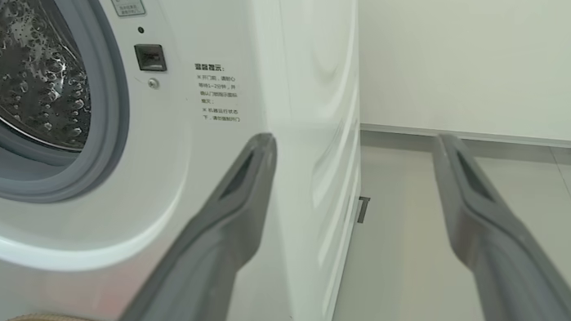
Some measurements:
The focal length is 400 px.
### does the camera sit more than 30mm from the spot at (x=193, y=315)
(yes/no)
yes

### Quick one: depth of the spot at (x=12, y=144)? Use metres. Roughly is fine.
around 0.49m

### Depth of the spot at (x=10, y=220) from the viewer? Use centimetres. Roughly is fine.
around 47cm

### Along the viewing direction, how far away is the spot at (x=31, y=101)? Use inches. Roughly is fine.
around 19in

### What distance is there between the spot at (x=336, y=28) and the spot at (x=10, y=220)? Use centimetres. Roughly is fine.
around 43cm

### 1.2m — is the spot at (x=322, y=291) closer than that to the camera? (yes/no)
yes

